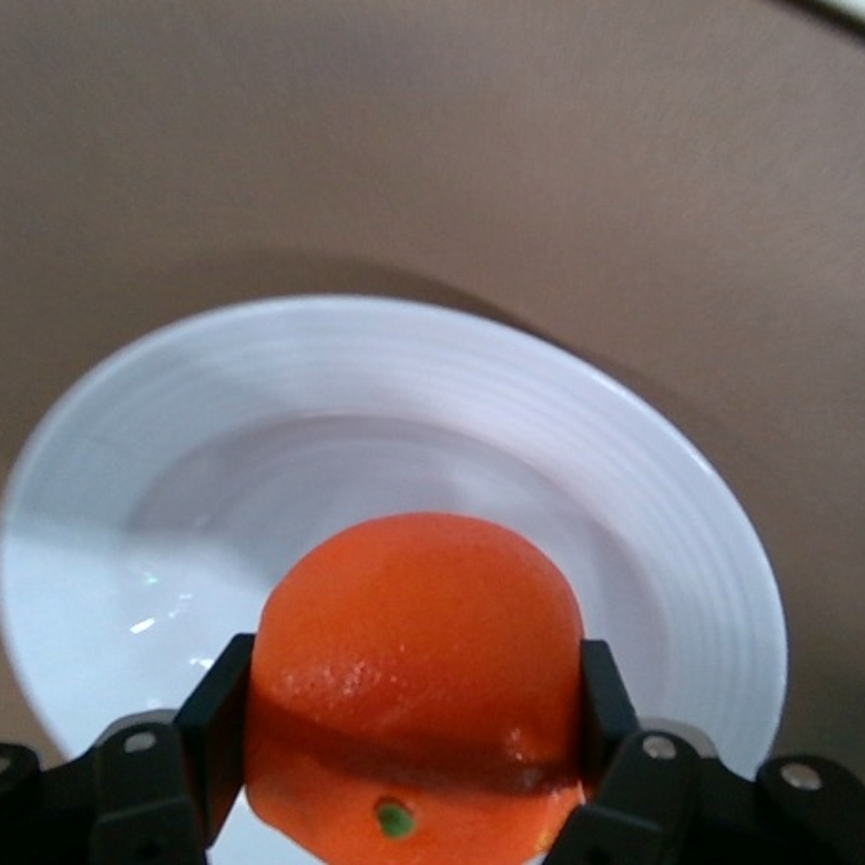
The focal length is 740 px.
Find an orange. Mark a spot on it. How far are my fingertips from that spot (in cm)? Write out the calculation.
Where the fingertips would meet: at (420, 696), depth ≈ 16.4 cm
Orange: at (412, 704), depth ≈ 12.4 cm
Ahead = object depth − fingertip depth = 12.4 − 16.4 = -4.0 cm
Right of the fingertips ≈ 0.1 cm
Down from the fingertips ≈ -1.4 cm
Straight-line distance = √(ahead² + right² + down²) = √((-4.0)² + 0.1² + (-1.4)²) = 4.2 cm
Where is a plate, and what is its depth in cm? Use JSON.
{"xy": [253, 429], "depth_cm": 19.7}
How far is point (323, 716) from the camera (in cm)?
12.5
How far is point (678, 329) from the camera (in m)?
0.19
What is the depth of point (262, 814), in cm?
13.4
